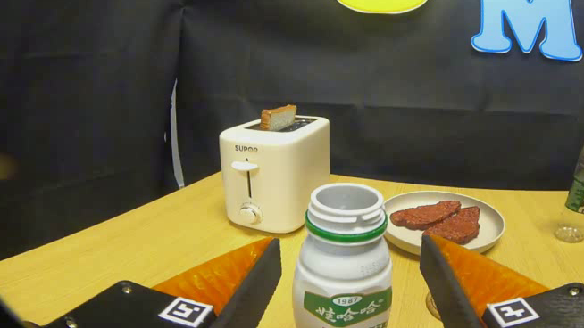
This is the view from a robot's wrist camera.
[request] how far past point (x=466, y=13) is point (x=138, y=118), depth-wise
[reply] 238 mm
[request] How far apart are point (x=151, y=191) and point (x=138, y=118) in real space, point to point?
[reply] 270 mm
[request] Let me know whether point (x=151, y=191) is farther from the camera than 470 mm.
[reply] yes
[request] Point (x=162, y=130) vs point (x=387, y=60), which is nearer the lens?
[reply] point (x=387, y=60)
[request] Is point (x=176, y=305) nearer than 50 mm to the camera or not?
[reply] no
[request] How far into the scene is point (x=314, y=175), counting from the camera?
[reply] 467 mm
